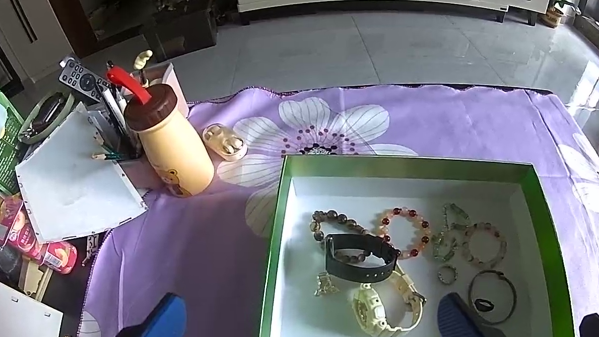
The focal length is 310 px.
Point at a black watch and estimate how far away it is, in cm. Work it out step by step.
Location: (367, 243)
Endpoints: (325, 258), (397, 258)
Span in pixels = 397 - 325 = 72 px
Physical span: about 6.9 cm
Depth = focal length * physical span / span in pixels = 310 * 6.9 / 72 = 29.7 cm
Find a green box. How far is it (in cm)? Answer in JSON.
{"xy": [309, 336], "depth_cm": 28.0}
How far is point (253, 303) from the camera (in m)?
0.303
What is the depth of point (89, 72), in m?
0.360
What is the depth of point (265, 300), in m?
0.234
